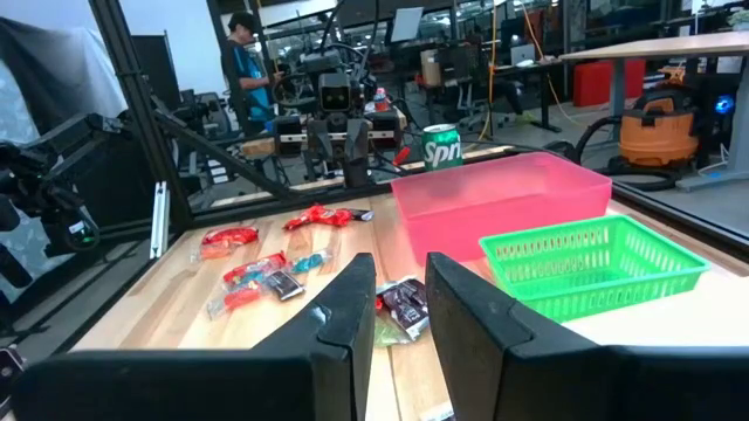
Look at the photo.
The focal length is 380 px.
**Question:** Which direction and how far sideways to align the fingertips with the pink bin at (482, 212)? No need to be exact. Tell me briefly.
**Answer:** My estimate is 116mm right.

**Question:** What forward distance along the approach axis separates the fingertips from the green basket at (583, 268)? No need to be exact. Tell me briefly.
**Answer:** That'd be 250mm.

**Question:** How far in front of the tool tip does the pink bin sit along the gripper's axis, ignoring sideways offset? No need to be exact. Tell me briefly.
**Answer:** 317mm forward.

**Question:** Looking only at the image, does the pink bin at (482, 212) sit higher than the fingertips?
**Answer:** Yes.

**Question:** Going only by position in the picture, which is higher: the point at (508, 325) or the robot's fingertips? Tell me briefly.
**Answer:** The robot's fingertips are higher in the picture.

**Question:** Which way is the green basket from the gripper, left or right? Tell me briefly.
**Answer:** I'd say right.

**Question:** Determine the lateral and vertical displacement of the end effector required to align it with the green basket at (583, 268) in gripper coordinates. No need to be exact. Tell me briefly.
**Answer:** The gripper should go 207mm right and 141mm down.

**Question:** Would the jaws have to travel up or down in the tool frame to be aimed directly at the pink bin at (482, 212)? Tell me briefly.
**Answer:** The gripper should go down.

